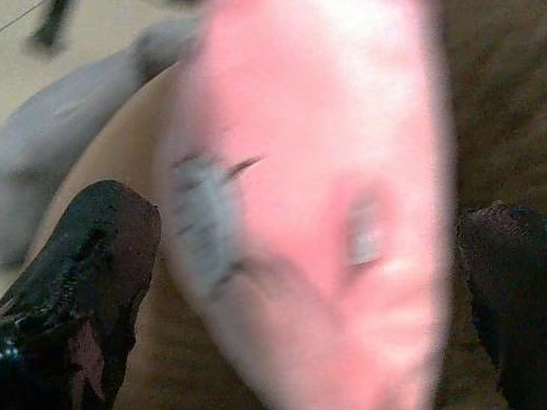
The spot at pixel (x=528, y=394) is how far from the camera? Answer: 7.8 centimetres
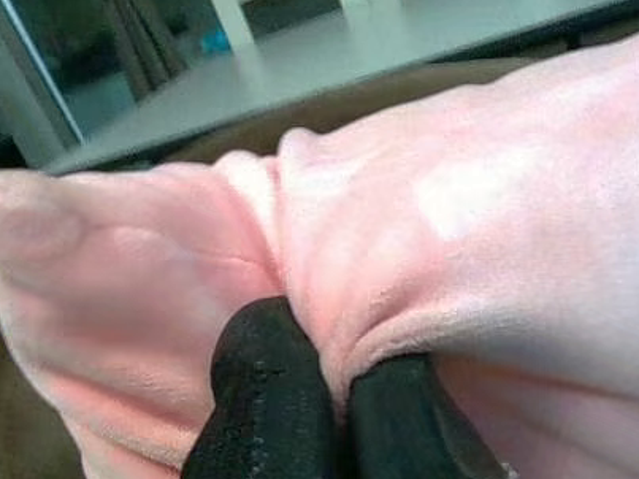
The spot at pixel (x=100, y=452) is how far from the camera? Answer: 10.5 centimetres
